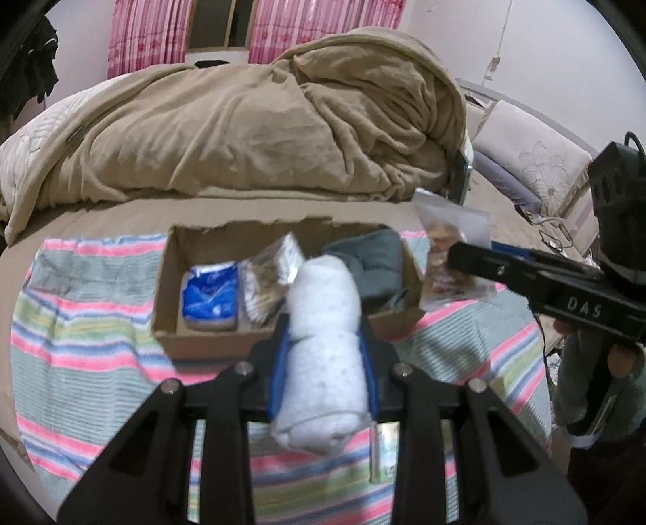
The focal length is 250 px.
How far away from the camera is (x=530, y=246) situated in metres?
0.590

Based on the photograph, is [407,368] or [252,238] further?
[252,238]

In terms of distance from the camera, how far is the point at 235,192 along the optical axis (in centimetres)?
42.6

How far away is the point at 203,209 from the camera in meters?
0.391

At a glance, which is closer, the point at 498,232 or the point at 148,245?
the point at 148,245

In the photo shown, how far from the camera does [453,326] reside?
27.2 cm

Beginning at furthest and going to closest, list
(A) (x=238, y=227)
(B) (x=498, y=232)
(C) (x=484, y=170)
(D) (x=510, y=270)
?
(C) (x=484, y=170), (B) (x=498, y=232), (A) (x=238, y=227), (D) (x=510, y=270)

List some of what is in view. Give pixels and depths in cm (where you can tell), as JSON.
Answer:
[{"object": "crinkly clear bag", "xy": [266, 278]}, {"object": "open cardboard box", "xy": [201, 343], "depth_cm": 16.7}, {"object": "blue packet", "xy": [210, 294], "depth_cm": 22.6}, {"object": "rolled white towel", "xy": [323, 355], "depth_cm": 8.5}]

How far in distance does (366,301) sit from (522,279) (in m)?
0.156

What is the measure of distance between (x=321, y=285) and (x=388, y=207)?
46.0 cm

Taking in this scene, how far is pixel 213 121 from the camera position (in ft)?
1.155

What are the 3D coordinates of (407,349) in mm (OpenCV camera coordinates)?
(96, 98, 249)

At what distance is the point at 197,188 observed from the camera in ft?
1.312

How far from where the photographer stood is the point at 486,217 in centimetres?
14.6

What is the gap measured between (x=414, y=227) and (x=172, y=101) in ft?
1.886

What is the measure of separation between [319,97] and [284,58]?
255 mm

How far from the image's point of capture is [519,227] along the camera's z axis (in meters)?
0.677

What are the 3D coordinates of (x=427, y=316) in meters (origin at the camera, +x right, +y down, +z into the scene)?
(0.131, 0.068, 0.278)
